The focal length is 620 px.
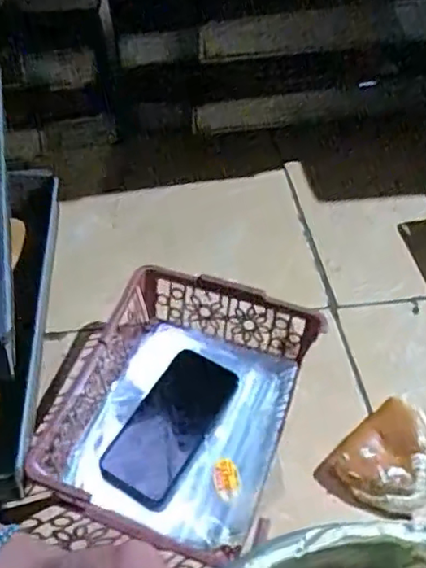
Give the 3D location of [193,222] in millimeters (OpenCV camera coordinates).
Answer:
(-30, -89, 907)

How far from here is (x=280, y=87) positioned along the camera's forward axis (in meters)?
0.963

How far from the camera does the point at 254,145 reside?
1.046 meters

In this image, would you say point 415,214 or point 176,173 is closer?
point 415,214

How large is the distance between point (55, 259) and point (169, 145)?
1.296 ft

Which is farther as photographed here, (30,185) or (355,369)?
(30,185)

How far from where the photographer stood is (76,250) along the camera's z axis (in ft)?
2.487

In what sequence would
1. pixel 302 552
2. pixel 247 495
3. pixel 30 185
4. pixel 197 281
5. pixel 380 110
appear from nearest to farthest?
pixel 302 552 → pixel 247 495 → pixel 197 281 → pixel 30 185 → pixel 380 110

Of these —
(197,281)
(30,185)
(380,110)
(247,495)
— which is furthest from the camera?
(380,110)

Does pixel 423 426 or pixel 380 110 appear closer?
pixel 423 426

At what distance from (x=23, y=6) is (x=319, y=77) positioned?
44.3 centimetres

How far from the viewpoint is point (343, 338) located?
2.543ft

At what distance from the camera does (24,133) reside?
949mm

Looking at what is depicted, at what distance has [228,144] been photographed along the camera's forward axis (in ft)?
3.435

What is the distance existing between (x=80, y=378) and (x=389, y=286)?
436 mm

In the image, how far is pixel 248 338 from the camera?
2.462ft

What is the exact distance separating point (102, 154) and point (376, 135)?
0.453m

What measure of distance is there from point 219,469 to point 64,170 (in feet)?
2.061

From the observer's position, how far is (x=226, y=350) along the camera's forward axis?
737 millimetres

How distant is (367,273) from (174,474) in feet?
1.325

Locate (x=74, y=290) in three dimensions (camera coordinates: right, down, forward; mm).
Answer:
(-171, 8, 757)

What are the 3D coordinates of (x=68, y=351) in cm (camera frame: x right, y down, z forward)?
(-18.0, 8.5, 76.5)

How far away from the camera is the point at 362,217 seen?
93.2cm
